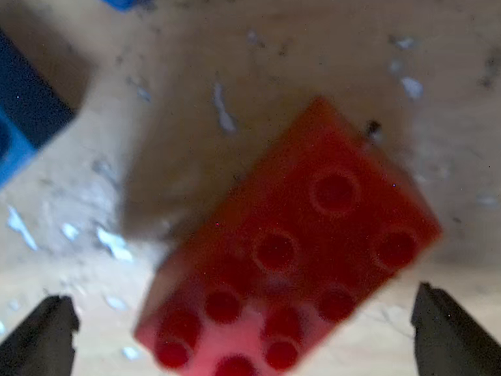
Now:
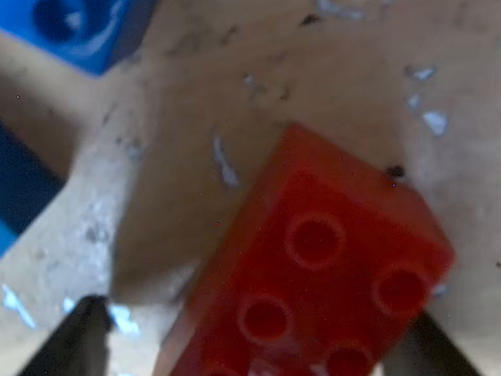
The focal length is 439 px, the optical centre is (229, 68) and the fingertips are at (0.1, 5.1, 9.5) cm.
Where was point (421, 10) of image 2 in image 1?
out of view
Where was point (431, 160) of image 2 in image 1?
[405, 122]
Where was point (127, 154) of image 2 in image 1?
[135, 94]
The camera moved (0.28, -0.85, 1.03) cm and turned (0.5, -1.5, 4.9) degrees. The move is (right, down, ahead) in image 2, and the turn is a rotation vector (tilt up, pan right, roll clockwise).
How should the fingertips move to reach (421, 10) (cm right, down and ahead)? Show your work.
Same point in image 1: out of view, so can't triangulate
Depth ~ 8.1 cm
Right of the camera = (x - centre x) * depth / focal length = (421 - 229) * 8.1 / 439 = 3.5 cm
Down from the camera = (y - centre y) * depth / focal length = (10 - 68) * 8.1 / 439 = -1.1 cm
Offset = (right, down, depth) - fingertips = (3.5, -1.1, 8.1) - (0.1, 5.1, 9.5) = (3.4, -6.2, -1.4) cm
Between the fingers? no
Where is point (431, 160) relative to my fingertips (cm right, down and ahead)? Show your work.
Same point in image 1: (405, 122)
Lens distortion: small
With the camera's turn undone = (405, 122) rotated by (-0.5, 1.5, -4.9) degrees = (423, 111)
Parallax in y = 111 - 160 = -49 px
Pixels from centre = 111 - 68 = 43 px
Depth = (focal length * move down - pixels from centre * move ahead) / parallax = (439 * (-0.85) - 43 * 1.03) / (-49) = (-373.15 - 44.29) / (-49) = -417.44 / (-49) = 8.5 cm
Right of the camera = (x - centre x) * depth / focal length = (431 - 229) * 8.5 / 439 = 3.9 cm
Down from the camera = (y - centre y) * depth / focal length = (160 - 68) * 8.5 / 439 = 1.8 cm
Offset = (right, down, depth) - fingertips = (3.9, 1.8, 8.5) - (0.1, 5.1, 9.5) = (3.8, -3.3, -1.0) cm
Between the fingers? no
